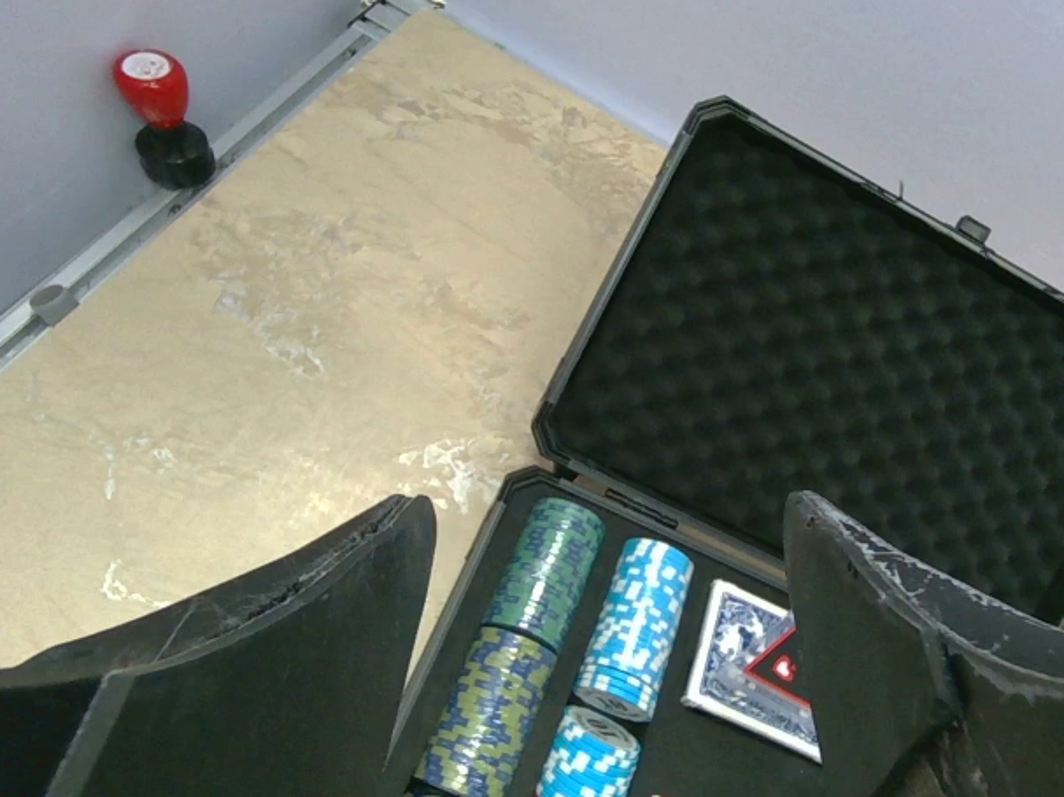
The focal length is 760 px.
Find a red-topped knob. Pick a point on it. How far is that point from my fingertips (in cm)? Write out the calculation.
Where the fingertips would meet: pixel (606, 511), depth ≈ 14.8 cm
Red-topped knob: pixel (146, 69), depth ≈ 41.9 cm
Ahead = object depth - fingertip depth = 41.9 - 14.8 = 27.1 cm
Right of the fingertips ≈ -27.3 cm
Down from the fingertips ≈ -20.2 cm
Total distance = sqrt(ahead^2 + right^2 + down^2) = sqrt(27.1^2 + (-27.3)^2 + (-20.2)^2) = 43.4 cm
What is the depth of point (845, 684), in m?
0.106
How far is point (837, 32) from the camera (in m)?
0.540
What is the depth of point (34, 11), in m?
0.353
